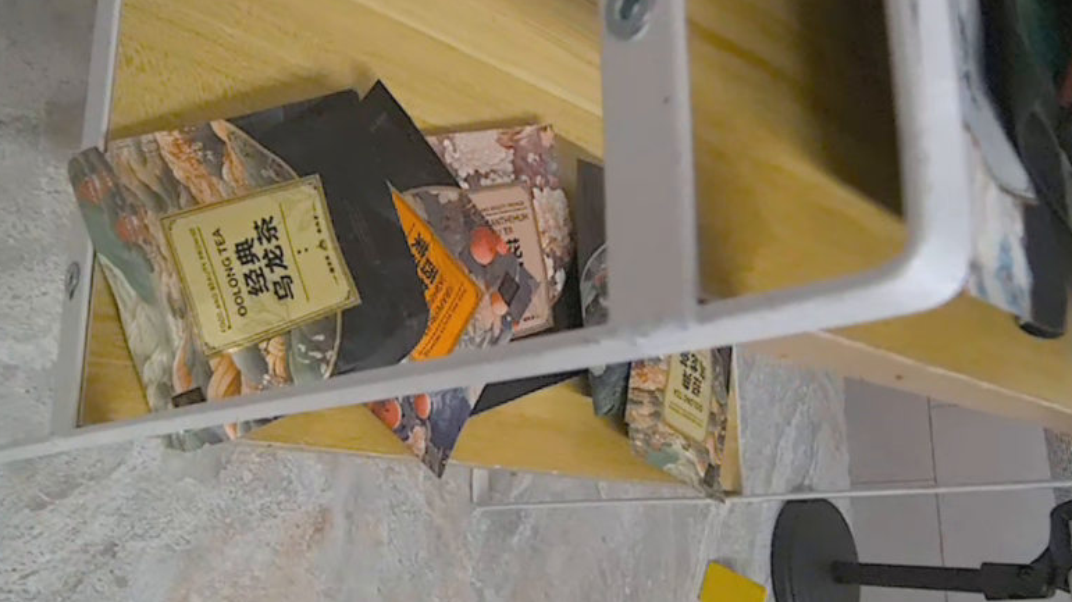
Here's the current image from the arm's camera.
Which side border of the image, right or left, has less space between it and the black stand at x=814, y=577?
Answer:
Right.
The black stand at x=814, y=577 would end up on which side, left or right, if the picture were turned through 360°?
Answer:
Right.
